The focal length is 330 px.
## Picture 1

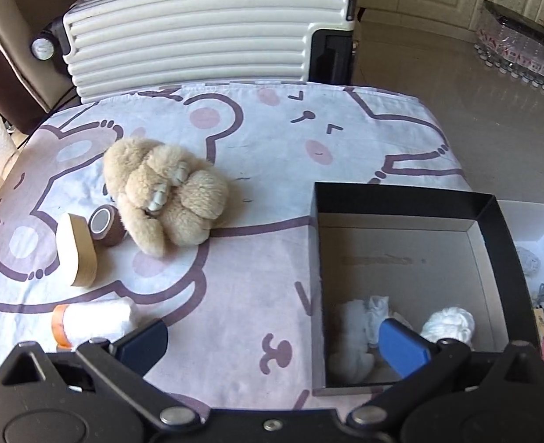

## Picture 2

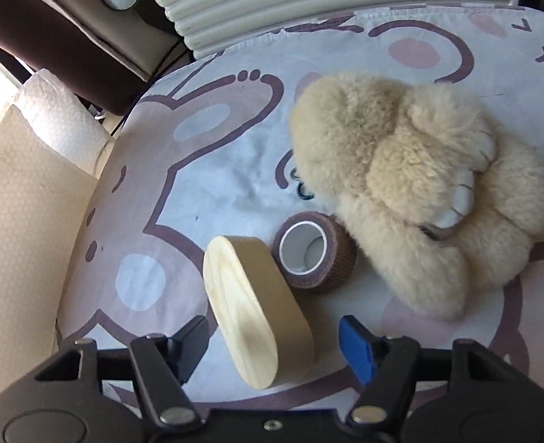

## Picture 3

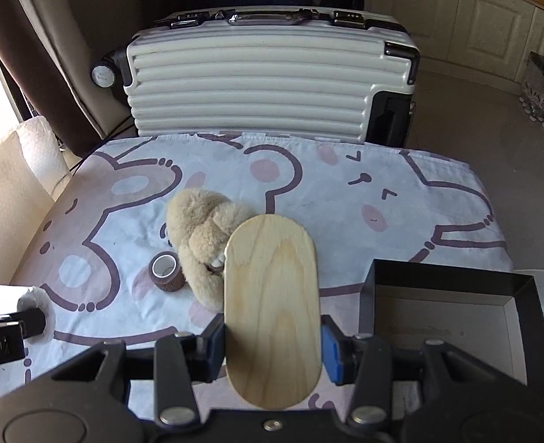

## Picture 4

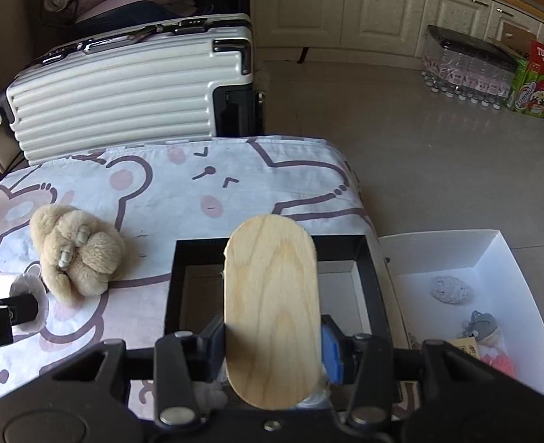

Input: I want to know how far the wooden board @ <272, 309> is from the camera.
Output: Approximately 123mm.
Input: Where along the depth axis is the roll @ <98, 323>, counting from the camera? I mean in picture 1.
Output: Approximately 243mm.
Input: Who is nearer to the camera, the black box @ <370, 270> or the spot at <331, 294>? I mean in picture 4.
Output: The black box @ <370, 270>.
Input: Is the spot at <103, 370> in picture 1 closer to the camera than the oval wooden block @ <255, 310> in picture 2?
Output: Yep.
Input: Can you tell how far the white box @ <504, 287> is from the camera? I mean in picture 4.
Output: Approximately 473mm.
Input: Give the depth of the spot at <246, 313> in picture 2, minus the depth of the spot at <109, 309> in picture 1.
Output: -90mm.
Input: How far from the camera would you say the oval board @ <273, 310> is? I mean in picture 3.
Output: Approximately 123mm.
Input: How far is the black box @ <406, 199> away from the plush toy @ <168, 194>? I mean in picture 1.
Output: Approximately 232mm.
